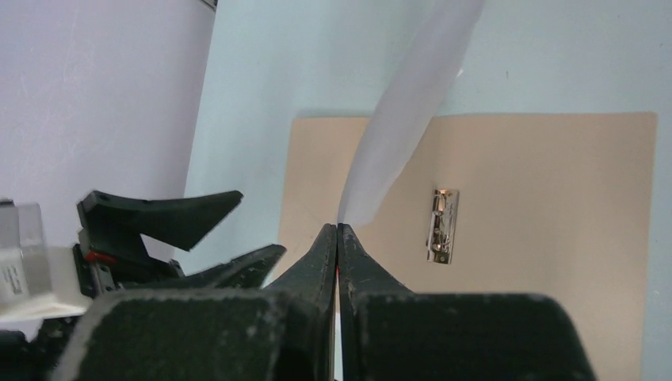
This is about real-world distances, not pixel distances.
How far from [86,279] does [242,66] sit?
0.591 metres

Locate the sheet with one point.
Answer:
[404, 119]

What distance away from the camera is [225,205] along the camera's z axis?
32.1cm

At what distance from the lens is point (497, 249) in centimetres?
42.8

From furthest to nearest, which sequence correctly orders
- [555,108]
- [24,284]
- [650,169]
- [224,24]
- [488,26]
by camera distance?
[224,24], [488,26], [555,108], [650,169], [24,284]

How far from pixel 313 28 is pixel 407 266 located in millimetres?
456

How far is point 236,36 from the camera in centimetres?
73.5

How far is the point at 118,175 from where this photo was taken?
68.8cm

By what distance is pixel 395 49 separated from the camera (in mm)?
538

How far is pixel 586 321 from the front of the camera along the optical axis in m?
0.375

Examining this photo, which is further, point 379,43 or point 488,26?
point 379,43

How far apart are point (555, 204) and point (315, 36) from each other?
48.0 centimetres

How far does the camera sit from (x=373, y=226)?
516 mm

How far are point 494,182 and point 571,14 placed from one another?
0.749 feet

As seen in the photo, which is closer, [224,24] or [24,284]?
[24,284]

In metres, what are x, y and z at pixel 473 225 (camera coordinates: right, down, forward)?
(0.177, 0.044, 0.446)

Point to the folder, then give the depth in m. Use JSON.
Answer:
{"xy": [547, 198], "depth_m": 0.408}

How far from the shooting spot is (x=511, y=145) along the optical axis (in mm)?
436

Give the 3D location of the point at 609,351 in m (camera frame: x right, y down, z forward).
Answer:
(0.291, 0.170, 0.362)
